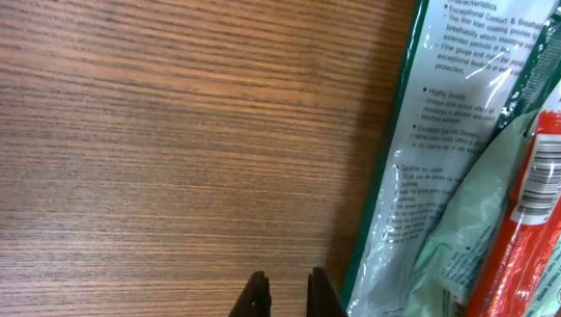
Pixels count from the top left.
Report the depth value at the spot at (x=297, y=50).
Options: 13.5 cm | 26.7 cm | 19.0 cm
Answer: 13.5 cm
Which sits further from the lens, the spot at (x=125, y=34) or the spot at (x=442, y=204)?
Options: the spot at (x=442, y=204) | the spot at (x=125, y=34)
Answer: the spot at (x=442, y=204)
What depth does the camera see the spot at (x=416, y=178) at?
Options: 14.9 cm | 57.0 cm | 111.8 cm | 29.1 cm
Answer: 14.9 cm
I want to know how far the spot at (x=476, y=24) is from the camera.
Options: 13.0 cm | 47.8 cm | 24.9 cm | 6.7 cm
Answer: 13.0 cm
